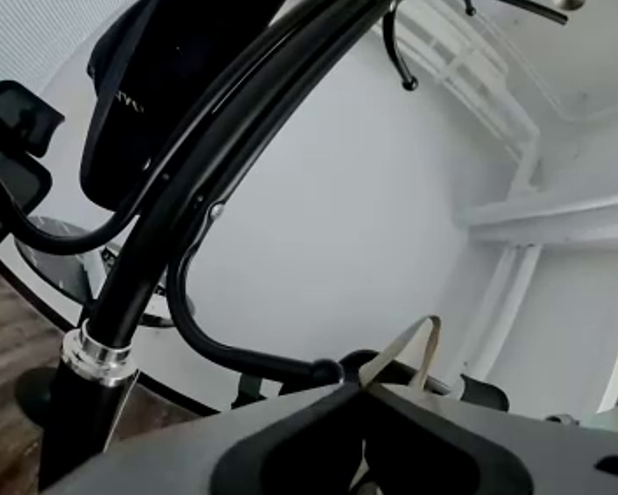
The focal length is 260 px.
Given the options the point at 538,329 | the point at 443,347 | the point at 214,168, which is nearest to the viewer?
the point at 214,168

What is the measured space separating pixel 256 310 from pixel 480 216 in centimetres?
157.5

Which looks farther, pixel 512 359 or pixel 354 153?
pixel 354 153

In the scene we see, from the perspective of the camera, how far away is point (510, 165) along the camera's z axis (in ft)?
5.870

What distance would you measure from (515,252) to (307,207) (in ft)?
4.619

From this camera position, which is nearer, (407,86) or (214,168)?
(214,168)

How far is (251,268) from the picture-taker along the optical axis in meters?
1.540

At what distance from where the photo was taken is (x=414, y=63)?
1732mm

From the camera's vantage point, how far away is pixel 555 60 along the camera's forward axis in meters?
1.183

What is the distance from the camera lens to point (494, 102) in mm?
1436

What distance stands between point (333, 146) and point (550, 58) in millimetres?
1804

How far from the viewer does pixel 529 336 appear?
1151mm

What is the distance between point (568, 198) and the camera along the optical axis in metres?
0.898

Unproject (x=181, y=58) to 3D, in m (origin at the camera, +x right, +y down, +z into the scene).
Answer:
(-0.135, -0.188, 0.231)

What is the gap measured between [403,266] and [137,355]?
5.794ft

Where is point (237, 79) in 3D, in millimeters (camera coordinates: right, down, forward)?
(-51, -112, 162)

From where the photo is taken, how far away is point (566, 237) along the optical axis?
1.011 metres

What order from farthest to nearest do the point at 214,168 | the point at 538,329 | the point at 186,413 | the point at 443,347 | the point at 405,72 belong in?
the point at 443,347 > the point at 186,413 > the point at 538,329 > the point at 405,72 > the point at 214,168

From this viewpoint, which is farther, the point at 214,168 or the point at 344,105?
the point at 344,105

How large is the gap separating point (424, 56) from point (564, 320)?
1.917 meters

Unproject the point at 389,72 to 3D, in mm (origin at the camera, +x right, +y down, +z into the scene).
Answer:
(559, -1332, 1720)

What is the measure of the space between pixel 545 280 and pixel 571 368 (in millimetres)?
571

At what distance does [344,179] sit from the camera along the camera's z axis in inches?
64.46
